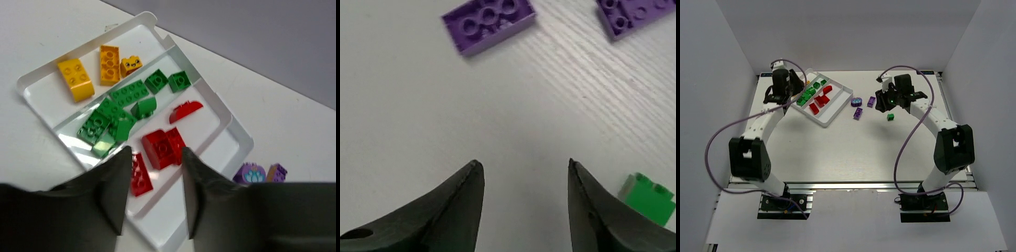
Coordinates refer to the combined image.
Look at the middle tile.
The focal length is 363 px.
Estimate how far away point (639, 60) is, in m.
0.272
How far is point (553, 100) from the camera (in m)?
0.279
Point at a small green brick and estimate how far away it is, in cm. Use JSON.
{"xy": [648, 199], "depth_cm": 24.5}
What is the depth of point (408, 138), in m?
0.292
